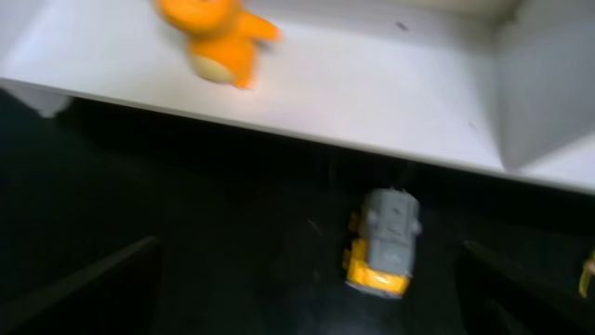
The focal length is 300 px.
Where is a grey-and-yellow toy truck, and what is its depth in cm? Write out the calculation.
Position in the image: (383, 244)
Edges: (357, 237), (414, 248)
Size in the image = √((414 - 357)² + (248 - 237)²) = 58 px
Real size ≈ 5.3 cm
Distance = focal length · real size / size in the image = 300 · 5.3 / 58 = 27.4 cm
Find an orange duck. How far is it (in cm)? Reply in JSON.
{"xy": [209, 33], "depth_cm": 23.5}
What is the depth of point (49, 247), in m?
0.331
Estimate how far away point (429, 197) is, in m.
0.366
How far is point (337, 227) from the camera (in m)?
0.349
